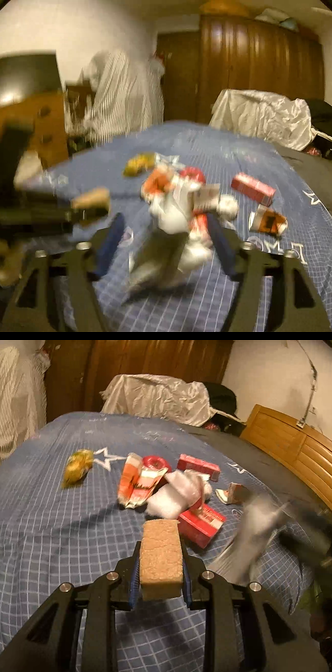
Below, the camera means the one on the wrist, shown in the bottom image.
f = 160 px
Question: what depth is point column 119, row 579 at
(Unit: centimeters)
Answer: about 7.2 cm

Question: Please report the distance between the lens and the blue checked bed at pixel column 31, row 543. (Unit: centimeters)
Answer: about 13.9 cm

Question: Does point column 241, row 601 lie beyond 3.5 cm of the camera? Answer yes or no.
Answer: yes

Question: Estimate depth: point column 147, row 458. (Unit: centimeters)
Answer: about 32.1 cm

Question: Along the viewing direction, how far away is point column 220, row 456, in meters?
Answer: about 0.691 m

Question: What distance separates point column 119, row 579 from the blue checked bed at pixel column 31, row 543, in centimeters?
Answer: about 15.9 cm

